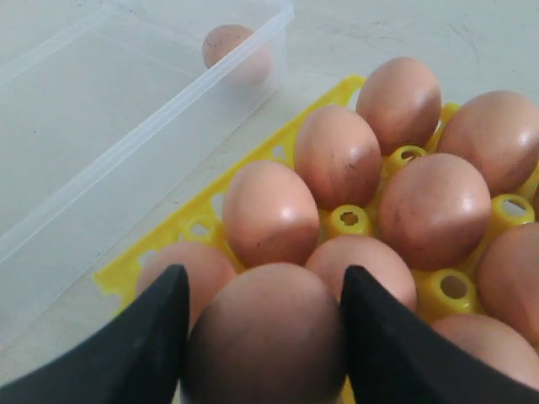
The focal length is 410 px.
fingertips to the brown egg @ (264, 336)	29 mm
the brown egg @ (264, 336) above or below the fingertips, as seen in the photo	below
